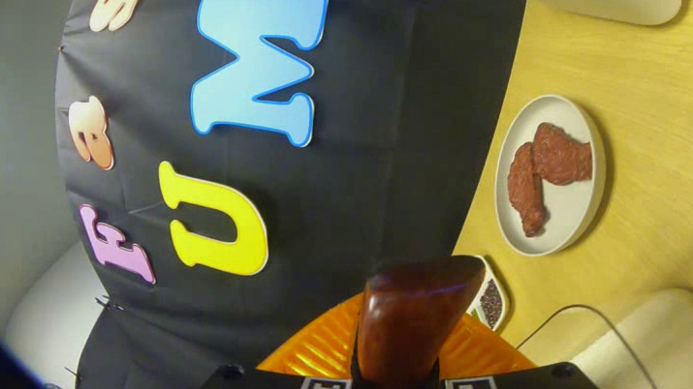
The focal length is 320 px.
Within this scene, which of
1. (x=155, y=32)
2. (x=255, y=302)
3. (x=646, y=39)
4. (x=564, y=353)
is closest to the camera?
(x=646, y=39)

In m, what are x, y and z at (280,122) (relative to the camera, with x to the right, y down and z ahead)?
(-0.137, -0.162, 0.604)

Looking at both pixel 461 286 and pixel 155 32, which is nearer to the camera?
pixel 461 286

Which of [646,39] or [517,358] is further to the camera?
[646,39]

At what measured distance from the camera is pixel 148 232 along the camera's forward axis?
2.512 ft

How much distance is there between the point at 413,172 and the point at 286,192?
0.895ft

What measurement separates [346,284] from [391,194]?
29.4cm

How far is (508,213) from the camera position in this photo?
38.4 centimetres

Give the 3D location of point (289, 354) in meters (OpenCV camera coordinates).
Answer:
(-0.022, 0.063, 0.094)

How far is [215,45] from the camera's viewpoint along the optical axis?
55.6 centimetres

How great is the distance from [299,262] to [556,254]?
56.6cm

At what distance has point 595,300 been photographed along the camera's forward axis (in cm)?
20.9

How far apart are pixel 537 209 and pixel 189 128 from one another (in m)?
0.695

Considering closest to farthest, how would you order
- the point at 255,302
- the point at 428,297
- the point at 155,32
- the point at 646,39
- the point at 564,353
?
the point at 428,297 < the point at 646,39 < the point at 564,353 < the point at 155,32 < the point at 255,302

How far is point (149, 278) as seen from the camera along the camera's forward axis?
0.841 metres

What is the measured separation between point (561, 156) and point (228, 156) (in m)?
0.621

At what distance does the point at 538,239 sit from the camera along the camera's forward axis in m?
0.308

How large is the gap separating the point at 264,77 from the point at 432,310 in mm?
611

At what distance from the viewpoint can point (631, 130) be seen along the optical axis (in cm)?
18.6

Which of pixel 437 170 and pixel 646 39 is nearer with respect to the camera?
pixel 646 39

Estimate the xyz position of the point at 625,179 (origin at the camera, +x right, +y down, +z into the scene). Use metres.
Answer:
(0.249, -0.007, 0.195)

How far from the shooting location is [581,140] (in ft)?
0.835

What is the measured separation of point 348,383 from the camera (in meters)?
0.073
